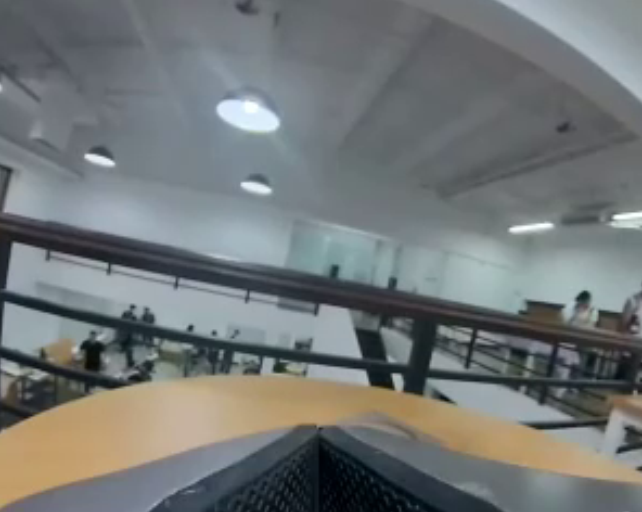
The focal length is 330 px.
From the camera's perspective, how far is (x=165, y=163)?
540.2 cm

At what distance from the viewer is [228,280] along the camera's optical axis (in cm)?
84.4

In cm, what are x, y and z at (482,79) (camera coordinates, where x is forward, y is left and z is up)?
(322.4, -178.5, 196.0)

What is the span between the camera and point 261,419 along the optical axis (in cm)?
48.8

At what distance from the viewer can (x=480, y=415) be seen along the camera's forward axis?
2.170 feet

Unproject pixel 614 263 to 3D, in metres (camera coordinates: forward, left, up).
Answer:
(4.626, -5.061, -0.090)

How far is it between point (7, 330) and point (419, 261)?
783.7cm

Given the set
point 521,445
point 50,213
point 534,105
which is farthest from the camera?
point 50,213

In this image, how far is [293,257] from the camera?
6.097 metres

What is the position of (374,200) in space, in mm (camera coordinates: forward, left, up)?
(6147, -1002, 1046)

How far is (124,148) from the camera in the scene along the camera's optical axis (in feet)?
17.119

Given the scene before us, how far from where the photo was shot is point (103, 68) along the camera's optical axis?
3721 mm

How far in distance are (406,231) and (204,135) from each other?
13.379ft

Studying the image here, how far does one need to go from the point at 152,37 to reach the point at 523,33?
3.801 m

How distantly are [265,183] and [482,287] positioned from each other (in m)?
4.651

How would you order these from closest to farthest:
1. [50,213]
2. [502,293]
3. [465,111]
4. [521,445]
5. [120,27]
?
[521,445], [120,27], [465,111], [50,213], [502,293]

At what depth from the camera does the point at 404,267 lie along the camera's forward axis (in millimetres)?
6466

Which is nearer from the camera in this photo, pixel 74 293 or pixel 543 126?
pixel 543 126

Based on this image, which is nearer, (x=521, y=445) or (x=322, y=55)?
(x=521, y=445)

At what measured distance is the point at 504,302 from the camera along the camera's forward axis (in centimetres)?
618.0

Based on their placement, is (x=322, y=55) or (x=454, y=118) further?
(x=454, y=118)

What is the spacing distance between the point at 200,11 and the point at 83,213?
433.7 centimetres

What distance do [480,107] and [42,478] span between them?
15.203ft
